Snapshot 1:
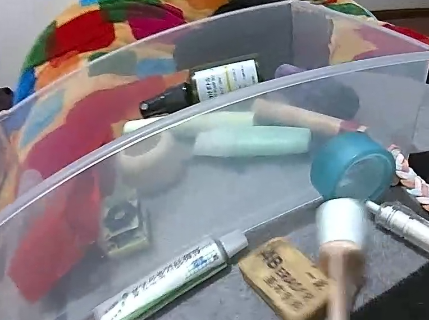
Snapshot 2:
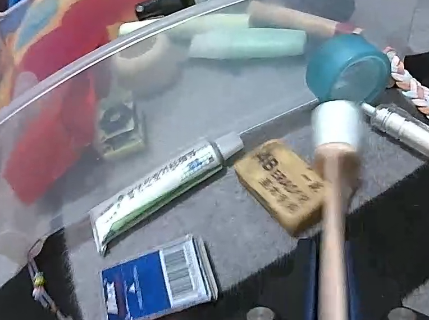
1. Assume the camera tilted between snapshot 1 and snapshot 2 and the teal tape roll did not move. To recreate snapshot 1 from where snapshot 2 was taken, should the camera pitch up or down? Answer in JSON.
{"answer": "up"}
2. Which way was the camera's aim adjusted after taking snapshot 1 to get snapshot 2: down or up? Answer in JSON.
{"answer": "down"}
